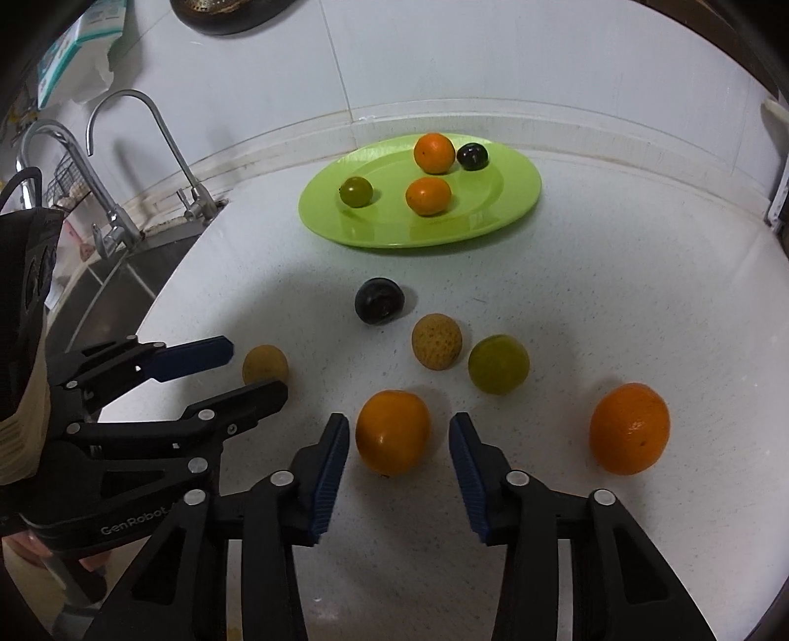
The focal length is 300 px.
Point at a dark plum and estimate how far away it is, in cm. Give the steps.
Pixel: (380, 300)
Edges: (357, 315), (398, 286)
Apparent size = √((398 − 357)² + (315 − 286)²) = 50 px
Actual size ≈ 2.8 cm
Distance = focal length × actual size ÷ apparent size = 300 × 2.8 ÷ 50 = 16.8 cm
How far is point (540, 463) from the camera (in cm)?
11.9
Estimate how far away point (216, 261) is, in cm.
25.8
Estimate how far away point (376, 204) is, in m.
0.245
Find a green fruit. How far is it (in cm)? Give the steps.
Pixel: (498, 364)
Edges: (473, 383), (522, 345)
Apparent size = √((522 − 473)² + (383 − 345)²) = 62 px
Actual size ≈ 2.9 cm
Distance = focal length × actual size ÷ apparent size = 300 × 2.9 ÷ 62 = 14.0 cm
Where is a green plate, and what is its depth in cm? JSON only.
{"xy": [513, 207], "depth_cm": 19.5}
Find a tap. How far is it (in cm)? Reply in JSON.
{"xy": [199, 202], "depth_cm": 32.7}
